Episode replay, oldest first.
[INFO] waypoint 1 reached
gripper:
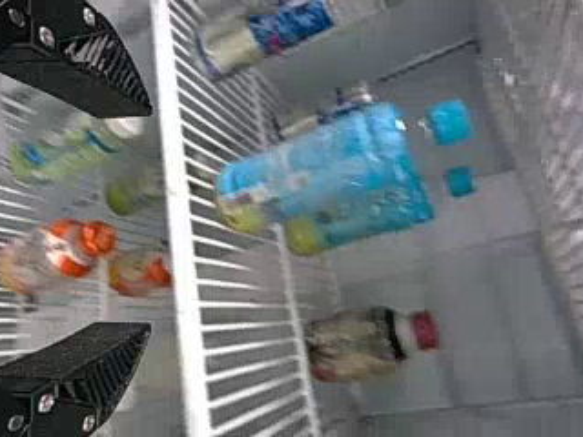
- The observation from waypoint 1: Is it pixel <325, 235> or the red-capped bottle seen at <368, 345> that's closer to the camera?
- That would be the red-capped bottle seen at <368, 345>.
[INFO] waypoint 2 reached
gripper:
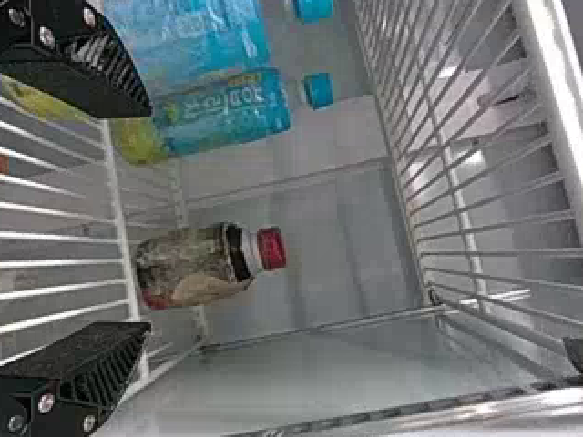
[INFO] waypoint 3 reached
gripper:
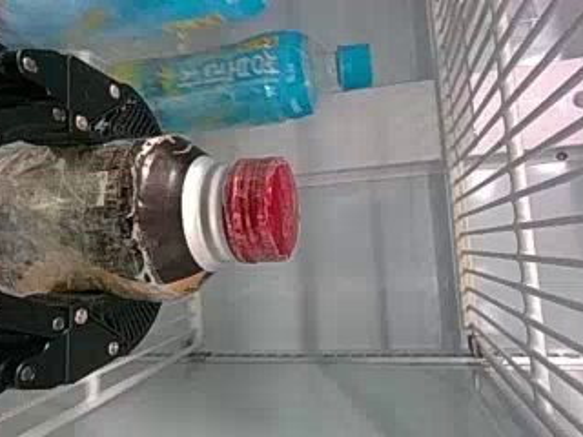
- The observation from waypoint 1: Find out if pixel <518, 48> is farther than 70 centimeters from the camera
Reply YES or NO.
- NO
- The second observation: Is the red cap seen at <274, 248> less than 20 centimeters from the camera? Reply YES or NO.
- NO
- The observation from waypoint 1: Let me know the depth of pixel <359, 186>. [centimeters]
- It's roughly 30.3 centimeters from the lens.
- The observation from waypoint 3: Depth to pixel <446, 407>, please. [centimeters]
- Close to 26.2 centimeters.
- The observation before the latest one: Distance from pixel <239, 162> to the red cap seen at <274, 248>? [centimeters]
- Roughly 20.9 centimeters in a straight line.
